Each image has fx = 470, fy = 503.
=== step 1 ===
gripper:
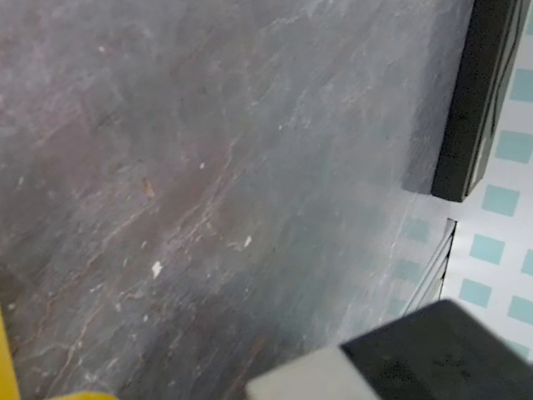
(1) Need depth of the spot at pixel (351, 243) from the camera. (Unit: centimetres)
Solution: Approximately 29.8 centimeters
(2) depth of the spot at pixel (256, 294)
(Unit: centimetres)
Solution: Approximately 20.0 centimeters
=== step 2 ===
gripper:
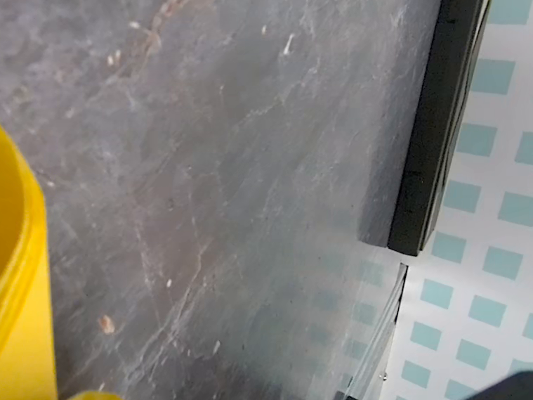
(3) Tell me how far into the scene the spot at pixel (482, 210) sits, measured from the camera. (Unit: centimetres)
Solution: Approximately 58.7 centimeters
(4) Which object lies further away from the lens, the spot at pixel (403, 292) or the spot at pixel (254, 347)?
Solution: The spot at pixel (403, 292)
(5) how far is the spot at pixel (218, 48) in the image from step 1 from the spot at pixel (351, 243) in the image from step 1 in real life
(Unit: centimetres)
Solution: Approximately 18.5 centimeters
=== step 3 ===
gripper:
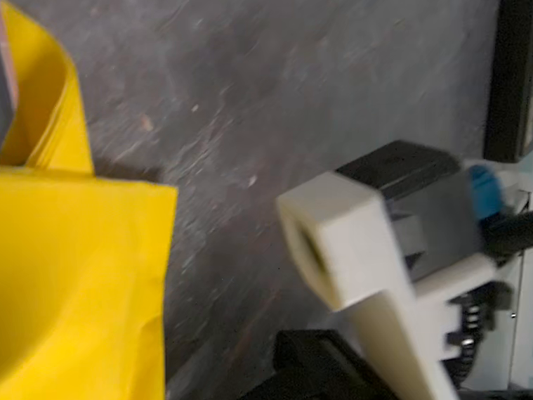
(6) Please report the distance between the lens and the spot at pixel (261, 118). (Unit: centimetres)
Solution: Approximately 20.6 centimeters
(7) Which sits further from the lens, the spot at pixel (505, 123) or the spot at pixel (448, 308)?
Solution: The spot at pixel (505, 123)
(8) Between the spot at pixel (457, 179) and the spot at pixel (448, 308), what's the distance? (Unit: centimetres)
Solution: Approximately 3.8 centimeters
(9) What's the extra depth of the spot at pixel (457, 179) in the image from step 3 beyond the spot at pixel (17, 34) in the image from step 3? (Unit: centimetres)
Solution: Approximately 3.9 centimeters
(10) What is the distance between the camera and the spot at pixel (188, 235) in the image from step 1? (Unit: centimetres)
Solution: Approximately 14.5 centimeters
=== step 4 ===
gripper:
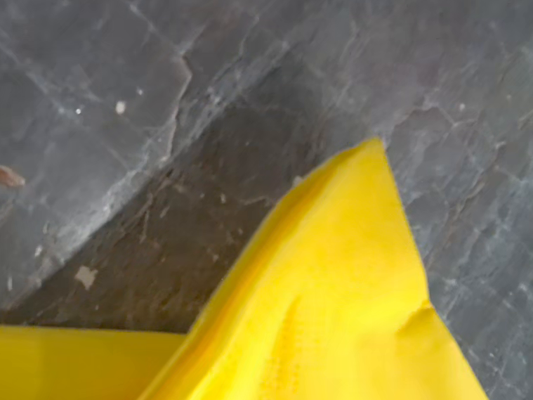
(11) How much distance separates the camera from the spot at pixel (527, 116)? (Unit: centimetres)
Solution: Approximately 16.1 centimeters
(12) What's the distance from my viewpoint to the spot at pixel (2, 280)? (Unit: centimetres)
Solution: Approximately 7.8 centimeters
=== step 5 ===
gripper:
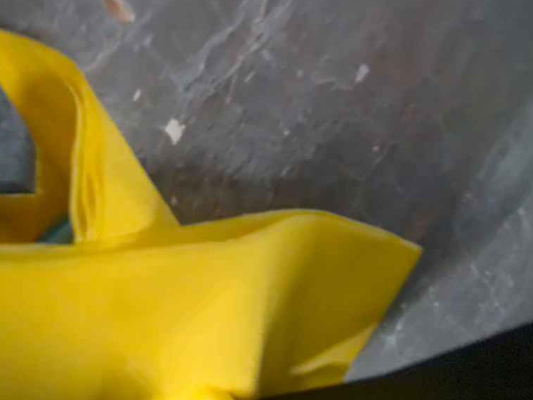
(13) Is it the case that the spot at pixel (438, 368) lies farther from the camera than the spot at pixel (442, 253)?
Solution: No
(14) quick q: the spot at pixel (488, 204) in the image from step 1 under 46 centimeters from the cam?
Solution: No
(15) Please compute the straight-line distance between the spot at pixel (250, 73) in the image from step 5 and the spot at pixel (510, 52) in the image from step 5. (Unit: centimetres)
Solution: Approximately 9.5 centimeters
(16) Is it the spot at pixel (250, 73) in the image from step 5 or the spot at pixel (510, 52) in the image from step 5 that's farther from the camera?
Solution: The spot at pixel (510, 52) in the image from step 5
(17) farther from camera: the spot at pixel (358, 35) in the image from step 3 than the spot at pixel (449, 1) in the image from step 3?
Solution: No
